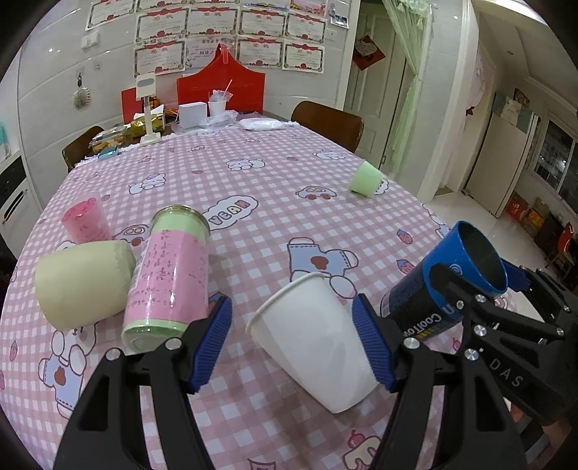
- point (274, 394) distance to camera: 0.143 m
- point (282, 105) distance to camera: 1.173 m
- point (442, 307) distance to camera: 0.124 m
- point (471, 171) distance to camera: 2.396 m
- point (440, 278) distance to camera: 0.120 m
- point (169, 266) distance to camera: 0.144 m
